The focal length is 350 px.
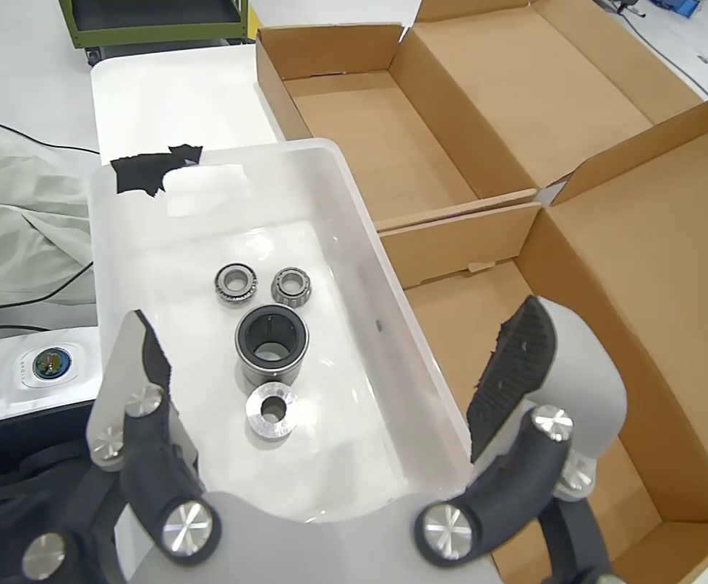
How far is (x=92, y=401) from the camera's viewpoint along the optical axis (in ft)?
1.533

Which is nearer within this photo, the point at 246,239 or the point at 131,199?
the point at 131,199

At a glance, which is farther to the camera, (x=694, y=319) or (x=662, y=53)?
(x=662, y=53)

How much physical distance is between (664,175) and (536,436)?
1.280 ft

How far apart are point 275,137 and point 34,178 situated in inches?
17.11

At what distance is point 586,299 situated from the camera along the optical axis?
33.9cm

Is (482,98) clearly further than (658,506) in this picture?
Yes

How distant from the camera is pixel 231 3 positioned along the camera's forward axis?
4.581 feet

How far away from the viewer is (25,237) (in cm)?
48.4

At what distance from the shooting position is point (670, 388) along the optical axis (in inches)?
11.37

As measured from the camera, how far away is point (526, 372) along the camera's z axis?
85 millimetres

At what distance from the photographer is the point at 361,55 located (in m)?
0.483

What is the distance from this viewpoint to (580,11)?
471 mm

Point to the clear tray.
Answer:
(98, 229)

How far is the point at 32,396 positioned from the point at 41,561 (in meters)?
0.550

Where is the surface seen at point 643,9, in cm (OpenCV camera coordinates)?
(271.4, -262.7, 305.8)

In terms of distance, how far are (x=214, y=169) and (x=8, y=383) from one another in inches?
18.30

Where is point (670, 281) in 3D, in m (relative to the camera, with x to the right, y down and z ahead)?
(0.279, -0.010, 0.308)
